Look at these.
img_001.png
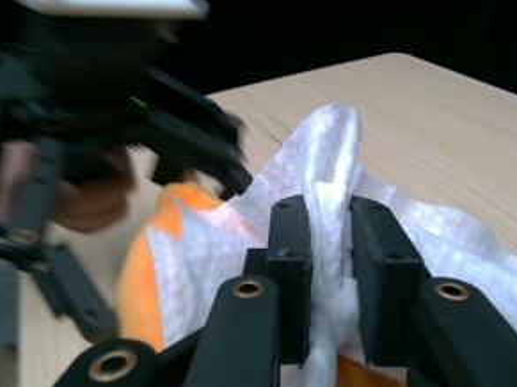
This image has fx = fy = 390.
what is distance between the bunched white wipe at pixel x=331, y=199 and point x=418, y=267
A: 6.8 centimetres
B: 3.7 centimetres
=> B
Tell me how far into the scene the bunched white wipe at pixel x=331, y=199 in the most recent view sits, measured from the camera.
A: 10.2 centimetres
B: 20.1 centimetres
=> A
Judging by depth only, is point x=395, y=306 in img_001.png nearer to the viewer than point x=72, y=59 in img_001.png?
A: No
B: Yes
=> B
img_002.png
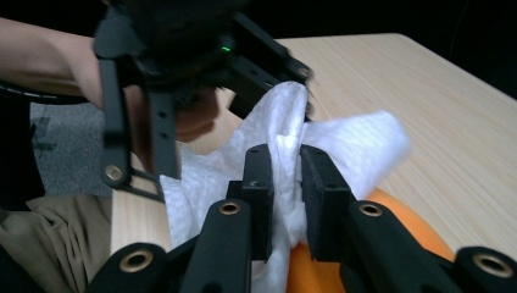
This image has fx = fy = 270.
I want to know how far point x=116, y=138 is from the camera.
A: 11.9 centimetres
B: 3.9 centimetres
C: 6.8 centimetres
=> A
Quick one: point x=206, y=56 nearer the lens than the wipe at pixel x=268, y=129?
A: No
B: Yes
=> A
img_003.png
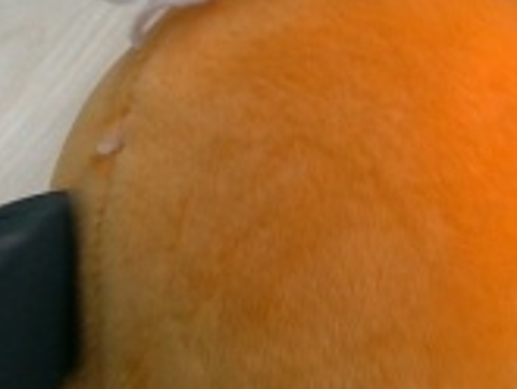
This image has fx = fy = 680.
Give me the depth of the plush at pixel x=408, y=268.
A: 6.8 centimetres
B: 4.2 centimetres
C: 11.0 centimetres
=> A
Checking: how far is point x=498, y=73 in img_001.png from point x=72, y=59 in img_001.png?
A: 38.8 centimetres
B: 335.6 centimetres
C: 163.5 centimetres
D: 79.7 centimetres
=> C
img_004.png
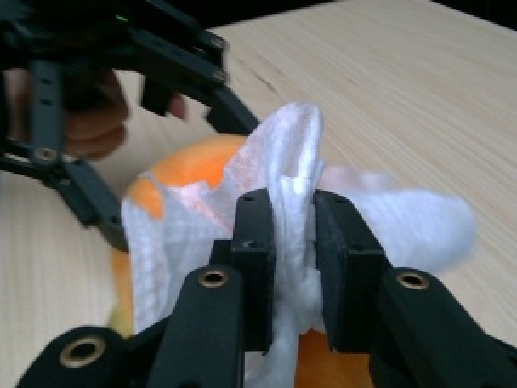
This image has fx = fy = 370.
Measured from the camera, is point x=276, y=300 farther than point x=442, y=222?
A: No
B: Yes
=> A
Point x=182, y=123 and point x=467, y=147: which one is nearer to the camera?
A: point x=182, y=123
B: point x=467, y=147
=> B
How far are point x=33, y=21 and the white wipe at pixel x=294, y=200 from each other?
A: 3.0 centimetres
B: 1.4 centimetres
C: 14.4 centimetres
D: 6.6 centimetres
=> C
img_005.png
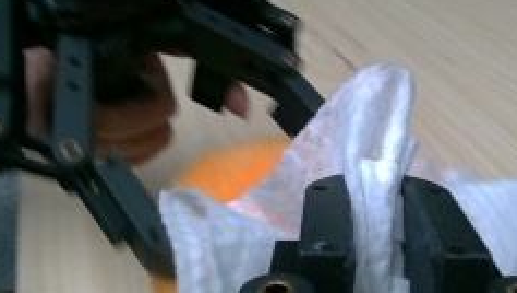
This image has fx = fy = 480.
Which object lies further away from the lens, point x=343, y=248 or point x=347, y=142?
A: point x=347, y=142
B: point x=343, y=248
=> A
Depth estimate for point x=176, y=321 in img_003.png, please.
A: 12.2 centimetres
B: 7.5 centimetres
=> B
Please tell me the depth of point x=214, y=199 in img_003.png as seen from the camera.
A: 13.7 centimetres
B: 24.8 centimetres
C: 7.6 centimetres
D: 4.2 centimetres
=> C
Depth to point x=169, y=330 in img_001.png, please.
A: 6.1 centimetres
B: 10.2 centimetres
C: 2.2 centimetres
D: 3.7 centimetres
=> B
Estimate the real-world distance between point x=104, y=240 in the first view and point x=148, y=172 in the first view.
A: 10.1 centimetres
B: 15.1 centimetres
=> A
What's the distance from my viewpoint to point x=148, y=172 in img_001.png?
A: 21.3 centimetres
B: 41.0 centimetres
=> B
